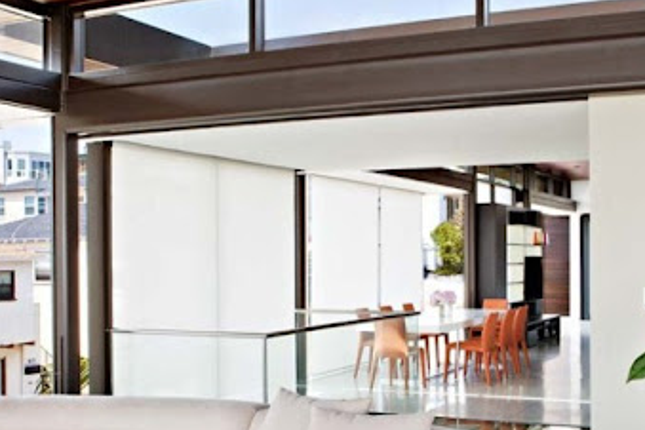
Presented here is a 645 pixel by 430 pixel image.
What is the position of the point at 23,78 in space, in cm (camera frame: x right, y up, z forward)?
(-184, 84, 603)

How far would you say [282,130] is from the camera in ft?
20.9

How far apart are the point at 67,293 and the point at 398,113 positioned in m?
2.54

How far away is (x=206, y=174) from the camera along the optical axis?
7.82m

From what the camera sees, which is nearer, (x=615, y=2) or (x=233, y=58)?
(x=615, y=2)

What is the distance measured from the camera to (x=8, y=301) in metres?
6.42

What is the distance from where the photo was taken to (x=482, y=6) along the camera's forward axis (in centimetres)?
504

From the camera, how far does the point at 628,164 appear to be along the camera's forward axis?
4688 millimetres

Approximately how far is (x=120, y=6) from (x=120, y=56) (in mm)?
306

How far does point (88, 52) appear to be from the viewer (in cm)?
632

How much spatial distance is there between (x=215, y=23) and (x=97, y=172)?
59.3 inches

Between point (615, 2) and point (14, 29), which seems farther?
point (14, 29)

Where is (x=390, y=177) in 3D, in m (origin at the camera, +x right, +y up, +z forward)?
(0.79, 0.42, 10.90)

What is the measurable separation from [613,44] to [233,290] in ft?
14.1

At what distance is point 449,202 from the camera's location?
1360 cm

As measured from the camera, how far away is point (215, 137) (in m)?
6.74

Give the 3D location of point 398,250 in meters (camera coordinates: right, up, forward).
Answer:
(0.98, -0.46, 12.19)

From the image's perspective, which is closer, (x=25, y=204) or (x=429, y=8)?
(x=429, y=8)

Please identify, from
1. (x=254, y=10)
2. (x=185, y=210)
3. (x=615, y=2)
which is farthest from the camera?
(x=185, y=210)

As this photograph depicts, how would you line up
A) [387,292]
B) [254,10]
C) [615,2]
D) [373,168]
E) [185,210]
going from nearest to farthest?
[615,2] → [254,10] → [185,210] → [373,168] → [387,292]

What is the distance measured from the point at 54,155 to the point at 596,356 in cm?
376

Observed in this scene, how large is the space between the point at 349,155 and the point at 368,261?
11.1 feet

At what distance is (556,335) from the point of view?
14.9 meters
